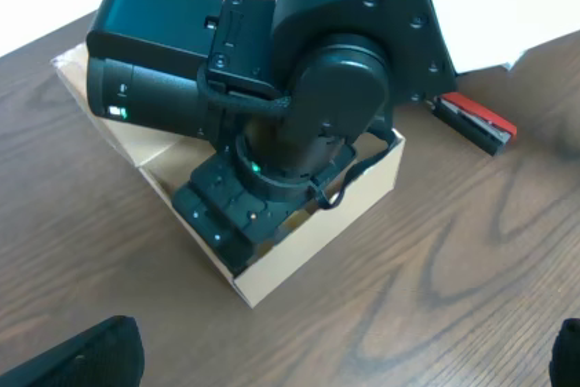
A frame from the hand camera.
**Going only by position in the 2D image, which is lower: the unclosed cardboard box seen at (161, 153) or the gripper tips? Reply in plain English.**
The gripper tips are lower in the 2D image.

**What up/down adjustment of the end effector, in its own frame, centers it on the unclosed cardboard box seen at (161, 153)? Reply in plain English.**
Move the gripper 7.7 cm down.

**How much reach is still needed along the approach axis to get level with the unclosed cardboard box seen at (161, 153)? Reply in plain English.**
29.4 cm more.

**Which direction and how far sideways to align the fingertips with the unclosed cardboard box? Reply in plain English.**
16.0 cm left, roughly.

